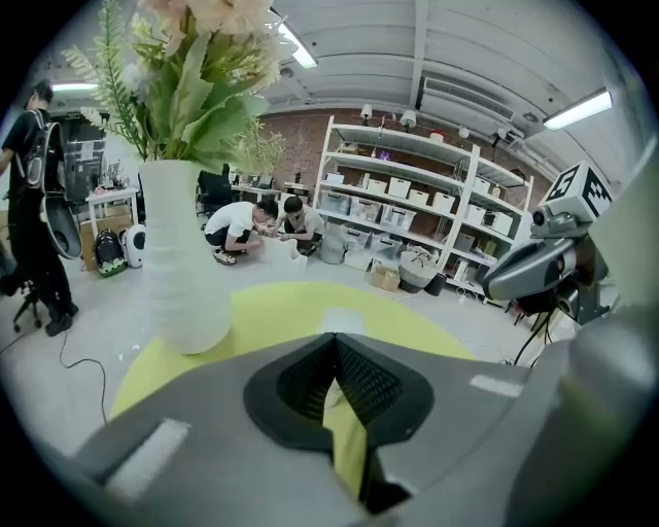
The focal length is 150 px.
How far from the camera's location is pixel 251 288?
276 millimetres

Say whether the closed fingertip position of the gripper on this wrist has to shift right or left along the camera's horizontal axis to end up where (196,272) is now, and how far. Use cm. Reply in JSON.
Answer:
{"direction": "left", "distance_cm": 13.4}

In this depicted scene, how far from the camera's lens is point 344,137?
2117 millimetres

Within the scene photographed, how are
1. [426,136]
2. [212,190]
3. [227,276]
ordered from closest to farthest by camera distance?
1. [227,276]
2. [426,136]
3. [212,190]

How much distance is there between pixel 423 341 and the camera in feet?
0.746

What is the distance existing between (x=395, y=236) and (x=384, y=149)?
4.733ft

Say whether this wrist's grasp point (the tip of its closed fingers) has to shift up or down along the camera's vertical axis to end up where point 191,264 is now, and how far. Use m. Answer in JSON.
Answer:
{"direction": "up", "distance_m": 0.051}

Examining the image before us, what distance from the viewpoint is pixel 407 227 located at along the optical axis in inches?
73.75

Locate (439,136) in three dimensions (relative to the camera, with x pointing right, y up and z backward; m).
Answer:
(1.399, 1.627, -1.454)

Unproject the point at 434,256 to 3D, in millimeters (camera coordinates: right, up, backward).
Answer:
(1303, 56, -1774)

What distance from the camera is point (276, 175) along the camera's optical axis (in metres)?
2.942

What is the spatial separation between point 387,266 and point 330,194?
131.7cm

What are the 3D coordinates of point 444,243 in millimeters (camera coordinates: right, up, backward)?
(1532, 242, -1843)

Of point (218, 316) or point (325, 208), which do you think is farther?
point (325, 208)

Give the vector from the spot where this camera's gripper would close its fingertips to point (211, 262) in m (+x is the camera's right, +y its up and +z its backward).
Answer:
(-0.133, 0.051, -0.030)

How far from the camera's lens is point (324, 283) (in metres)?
0.346

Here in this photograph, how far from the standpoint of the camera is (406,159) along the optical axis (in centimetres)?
207.1

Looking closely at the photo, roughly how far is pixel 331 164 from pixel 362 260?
5.924 feet

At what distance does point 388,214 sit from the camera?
75.30 inches

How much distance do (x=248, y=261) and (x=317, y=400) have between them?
180.0 cm

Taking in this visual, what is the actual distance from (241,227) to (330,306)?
1.434m

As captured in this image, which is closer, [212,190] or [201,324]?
[201,324]

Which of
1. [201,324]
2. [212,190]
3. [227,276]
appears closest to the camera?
[201,324]

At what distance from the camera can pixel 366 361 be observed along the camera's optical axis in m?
0.067

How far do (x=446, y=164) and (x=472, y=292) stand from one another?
2.148 metres

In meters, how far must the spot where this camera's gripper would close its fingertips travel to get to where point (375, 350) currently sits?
0.043

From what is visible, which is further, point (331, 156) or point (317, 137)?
point (317, 137)
